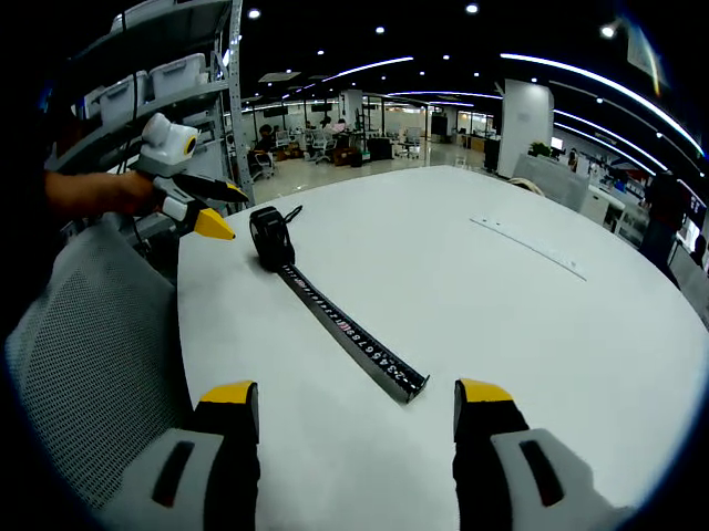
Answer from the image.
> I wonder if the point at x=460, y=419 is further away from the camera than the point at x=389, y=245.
No.
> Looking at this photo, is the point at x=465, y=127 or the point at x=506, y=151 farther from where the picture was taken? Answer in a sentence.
Of the point at x=465, y=127 and the point at x=506, y=151, the more distant from the viewpoint is the point at x=465, y=127.
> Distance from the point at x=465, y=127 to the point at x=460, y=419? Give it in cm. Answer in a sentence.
The 3D distance between the point at x=460, y=419 and the point at x=465, y=127 comes to 704.3cm.
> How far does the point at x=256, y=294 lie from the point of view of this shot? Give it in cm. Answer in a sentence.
The point at x=256, y=294 has a depth from the camera of 29.6cm.
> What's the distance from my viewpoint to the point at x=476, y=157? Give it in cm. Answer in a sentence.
The estimated depth of the point at x=476, y=157 from the camera is 481.3cm.
